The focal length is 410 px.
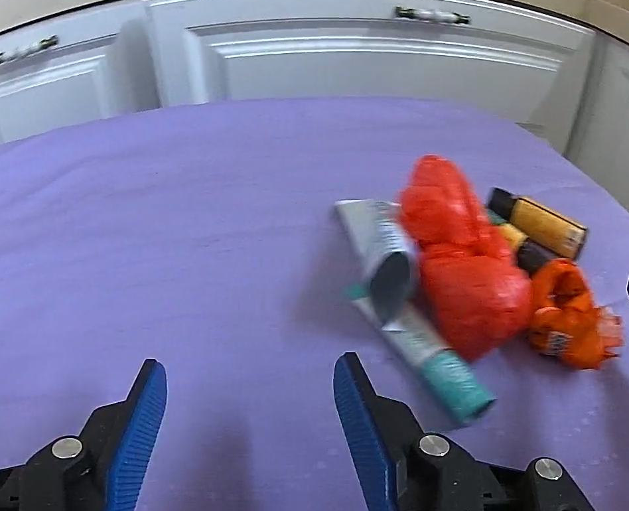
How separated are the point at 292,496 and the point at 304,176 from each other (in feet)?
0.669

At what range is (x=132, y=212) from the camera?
24.1 centimetres

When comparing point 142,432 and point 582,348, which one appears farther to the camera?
point 582,348

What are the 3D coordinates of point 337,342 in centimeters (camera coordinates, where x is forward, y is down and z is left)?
(17.8, 3.8, -1.1)

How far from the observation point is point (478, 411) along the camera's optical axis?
14.0cm

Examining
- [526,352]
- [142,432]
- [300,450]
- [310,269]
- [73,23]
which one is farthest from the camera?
[73,23]

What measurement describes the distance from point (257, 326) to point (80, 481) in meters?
0.125

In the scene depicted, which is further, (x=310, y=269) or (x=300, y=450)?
(x=310, y=269)

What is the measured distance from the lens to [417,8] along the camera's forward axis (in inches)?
19.38

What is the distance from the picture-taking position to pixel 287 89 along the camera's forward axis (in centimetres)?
54.4

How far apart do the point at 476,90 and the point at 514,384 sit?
0.583m

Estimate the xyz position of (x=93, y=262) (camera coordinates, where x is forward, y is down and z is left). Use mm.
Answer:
(206, 3, 124)

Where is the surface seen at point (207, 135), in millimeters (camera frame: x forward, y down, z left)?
(318, -100, 86)

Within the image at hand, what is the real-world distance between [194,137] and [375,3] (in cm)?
35.3

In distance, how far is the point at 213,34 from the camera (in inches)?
18.44

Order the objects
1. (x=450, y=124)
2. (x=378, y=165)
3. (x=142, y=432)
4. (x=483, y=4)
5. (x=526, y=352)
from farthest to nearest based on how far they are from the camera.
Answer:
(x=483, y=4) > (x=450, y=124) > (x=378, y=165) > (x=526, y=352) > (x=142, y=432)

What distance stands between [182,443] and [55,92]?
1.910 ft

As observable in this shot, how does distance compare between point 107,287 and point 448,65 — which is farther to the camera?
point 448,65

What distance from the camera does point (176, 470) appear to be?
5.07 inches

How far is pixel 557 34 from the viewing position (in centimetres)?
54.9

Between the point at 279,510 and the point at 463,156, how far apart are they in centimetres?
28.7

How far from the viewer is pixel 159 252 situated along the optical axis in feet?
0.705

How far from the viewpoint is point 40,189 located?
10.22 inches
